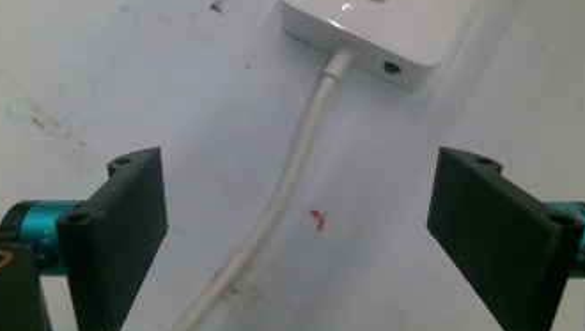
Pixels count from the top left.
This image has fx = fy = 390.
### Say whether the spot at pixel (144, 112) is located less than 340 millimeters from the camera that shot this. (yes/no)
yes

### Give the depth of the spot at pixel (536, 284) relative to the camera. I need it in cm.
7.7 centimeters

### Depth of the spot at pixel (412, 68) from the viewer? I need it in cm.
18.6 centimeters

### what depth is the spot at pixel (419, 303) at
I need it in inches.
7.4 inches

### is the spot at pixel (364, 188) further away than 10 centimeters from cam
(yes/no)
yes

